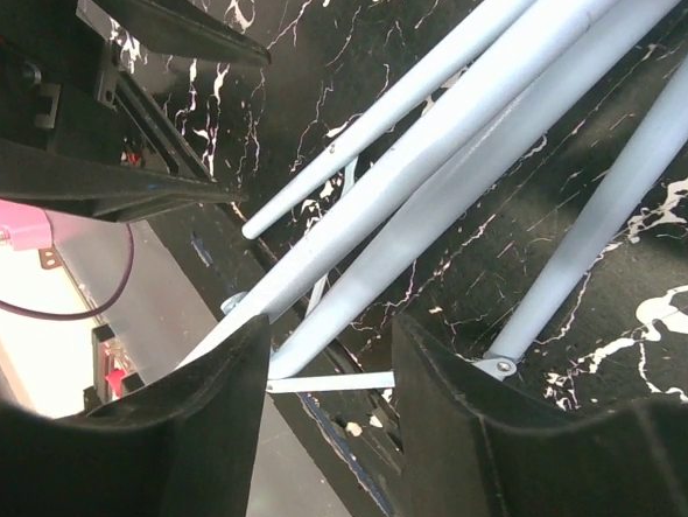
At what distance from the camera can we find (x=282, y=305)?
15.5cm

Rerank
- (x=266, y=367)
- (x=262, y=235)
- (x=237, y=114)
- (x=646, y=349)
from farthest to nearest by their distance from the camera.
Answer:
(x=262, y=235) → (x=237, y=114) → (x=646, y=349) → (x=266, y=367)

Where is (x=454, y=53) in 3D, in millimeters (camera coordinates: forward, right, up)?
(180, 43, 80)

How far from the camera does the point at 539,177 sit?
195mm

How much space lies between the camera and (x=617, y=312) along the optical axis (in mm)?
190

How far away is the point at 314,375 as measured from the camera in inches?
14.84

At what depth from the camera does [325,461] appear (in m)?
0.402

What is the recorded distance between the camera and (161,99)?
1.306 feet

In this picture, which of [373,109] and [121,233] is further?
[121,233]

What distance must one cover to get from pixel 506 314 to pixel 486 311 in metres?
0.011

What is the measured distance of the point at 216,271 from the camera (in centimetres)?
43.4

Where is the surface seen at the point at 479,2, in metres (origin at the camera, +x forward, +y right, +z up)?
(0.188, 0.056, 0.105)

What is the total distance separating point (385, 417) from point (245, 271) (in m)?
0.170

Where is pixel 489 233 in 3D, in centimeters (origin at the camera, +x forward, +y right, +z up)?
(21.9, 6.9, 1.2)

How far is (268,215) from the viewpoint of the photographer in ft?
1.021

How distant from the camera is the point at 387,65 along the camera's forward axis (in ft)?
0.748

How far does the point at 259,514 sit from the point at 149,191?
505 millimetres

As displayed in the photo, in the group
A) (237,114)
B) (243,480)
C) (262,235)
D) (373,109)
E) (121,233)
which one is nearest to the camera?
(243,480)

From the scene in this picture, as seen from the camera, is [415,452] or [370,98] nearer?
[415,452]

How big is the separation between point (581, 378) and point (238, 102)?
272 millimetres

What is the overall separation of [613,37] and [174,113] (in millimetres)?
347

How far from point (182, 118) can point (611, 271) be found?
0.338 metres
